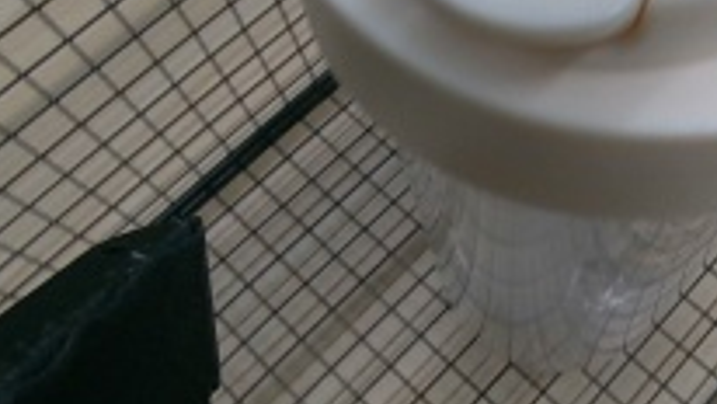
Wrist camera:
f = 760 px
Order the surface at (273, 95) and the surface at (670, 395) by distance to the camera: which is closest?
surface at (670, 395)

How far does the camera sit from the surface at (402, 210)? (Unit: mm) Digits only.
261

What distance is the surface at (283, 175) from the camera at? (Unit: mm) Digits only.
273

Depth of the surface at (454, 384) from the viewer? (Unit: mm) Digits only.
238

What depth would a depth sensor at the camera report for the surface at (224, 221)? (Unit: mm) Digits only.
272

